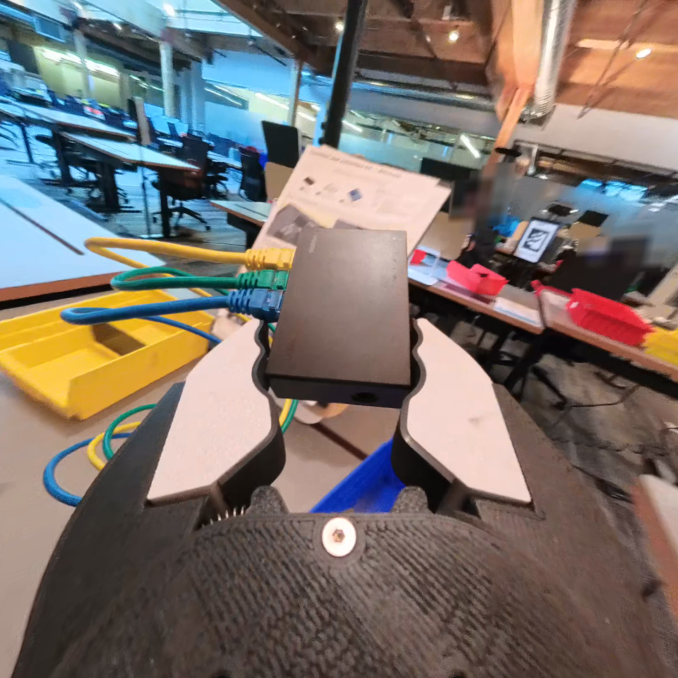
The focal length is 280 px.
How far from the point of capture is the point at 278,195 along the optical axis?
6.698ft

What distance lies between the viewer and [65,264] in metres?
0.804

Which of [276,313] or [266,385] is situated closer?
[266,385]

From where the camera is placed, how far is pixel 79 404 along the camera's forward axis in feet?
1.497

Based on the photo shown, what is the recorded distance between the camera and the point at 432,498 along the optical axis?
0.227 ft

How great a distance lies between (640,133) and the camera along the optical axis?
4713 millimetres

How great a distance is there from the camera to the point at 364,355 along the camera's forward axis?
0.105 metres

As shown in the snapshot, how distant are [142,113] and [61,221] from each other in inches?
86.31

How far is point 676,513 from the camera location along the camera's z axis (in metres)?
0.409

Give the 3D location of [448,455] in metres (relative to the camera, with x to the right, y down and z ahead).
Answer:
(0.026, 0.028, 0.068)

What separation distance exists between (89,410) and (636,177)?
7755 mm

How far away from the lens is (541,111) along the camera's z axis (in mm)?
4662

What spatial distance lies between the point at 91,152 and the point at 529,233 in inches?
169.96

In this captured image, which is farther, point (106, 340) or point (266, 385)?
point (106, 340)

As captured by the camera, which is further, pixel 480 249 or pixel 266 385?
pixel 480 249

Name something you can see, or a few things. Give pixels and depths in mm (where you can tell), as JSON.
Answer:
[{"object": "blue cord", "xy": [257, 303]}, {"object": "green cord", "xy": [262, 280]}, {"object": "black switch", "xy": [344, 308], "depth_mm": 116}, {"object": "yellow cord", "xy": [269, 257]}]

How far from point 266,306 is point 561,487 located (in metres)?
0.115

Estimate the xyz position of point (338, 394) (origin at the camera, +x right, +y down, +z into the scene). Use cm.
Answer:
(0.0, 2.1, 10.7)
